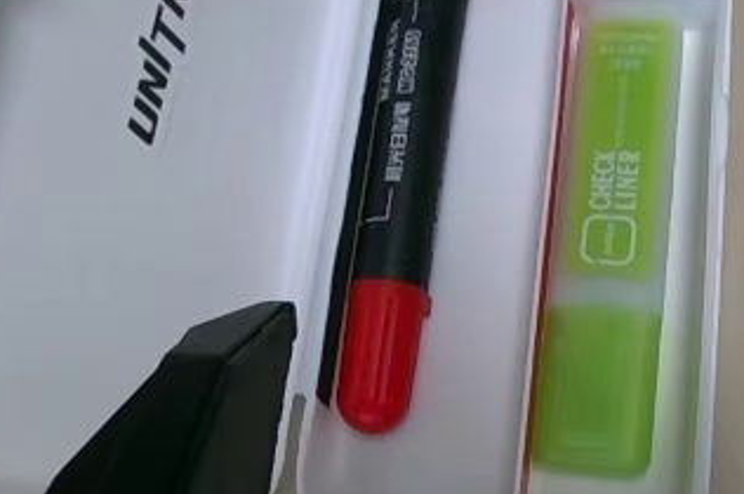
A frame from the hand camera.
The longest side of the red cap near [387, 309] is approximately 3 cm.
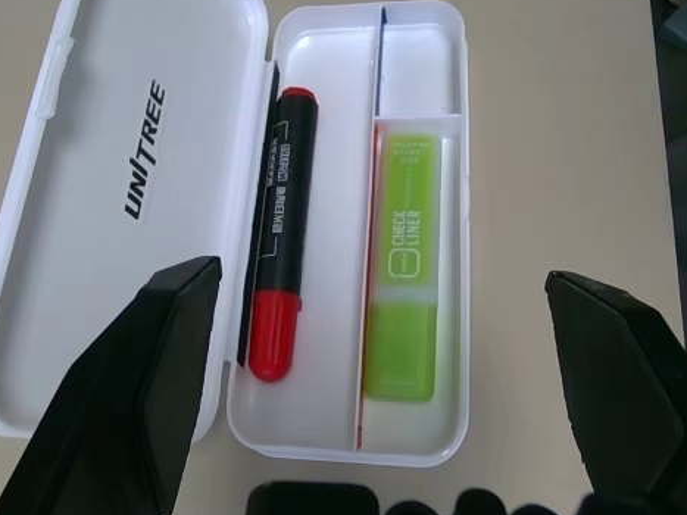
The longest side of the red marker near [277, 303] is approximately 12 cm.
